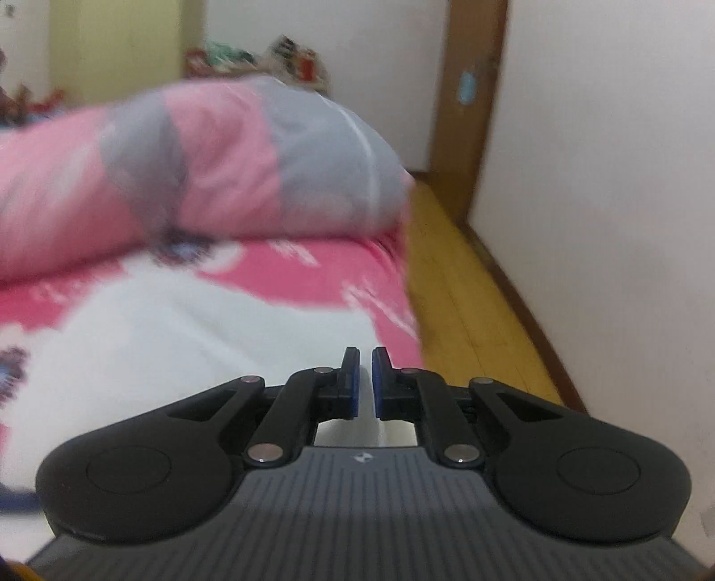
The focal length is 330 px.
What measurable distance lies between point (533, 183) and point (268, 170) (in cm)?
107.3

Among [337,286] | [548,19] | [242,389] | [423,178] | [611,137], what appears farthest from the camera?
[423,178]

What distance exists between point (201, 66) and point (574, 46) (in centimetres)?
195.0

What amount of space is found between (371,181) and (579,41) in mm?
975

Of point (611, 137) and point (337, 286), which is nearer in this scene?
point (337, 286)

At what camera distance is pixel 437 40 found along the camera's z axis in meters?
1.834

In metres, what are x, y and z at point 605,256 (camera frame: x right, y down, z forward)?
(0.722, -0.055, 0.801)

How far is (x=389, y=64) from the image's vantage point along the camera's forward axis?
1.925 meters

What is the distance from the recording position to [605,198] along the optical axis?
0.782 meters

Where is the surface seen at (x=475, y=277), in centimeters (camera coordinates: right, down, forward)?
(50.6, 0.8, 144.6)

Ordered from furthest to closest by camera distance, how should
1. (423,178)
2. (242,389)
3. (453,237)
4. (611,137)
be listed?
(423,178) → (453,237) → (611,137) → (242,389)

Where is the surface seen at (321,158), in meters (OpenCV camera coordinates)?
(-0.069, -0.192, 0.524)

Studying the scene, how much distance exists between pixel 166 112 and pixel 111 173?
13.2 centimetres

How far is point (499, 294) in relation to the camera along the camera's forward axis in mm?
1356

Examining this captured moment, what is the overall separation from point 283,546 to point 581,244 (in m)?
1.145

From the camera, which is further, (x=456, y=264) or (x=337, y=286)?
(x=456, y=264)

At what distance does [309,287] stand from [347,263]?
82 mm

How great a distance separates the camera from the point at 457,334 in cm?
115.6

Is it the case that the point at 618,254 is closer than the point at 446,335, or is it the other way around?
the point at 618,254

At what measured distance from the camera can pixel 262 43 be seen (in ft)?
5.666

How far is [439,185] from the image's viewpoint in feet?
6.732

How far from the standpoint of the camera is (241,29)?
163.9cm

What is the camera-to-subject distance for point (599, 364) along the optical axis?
804 millimetres
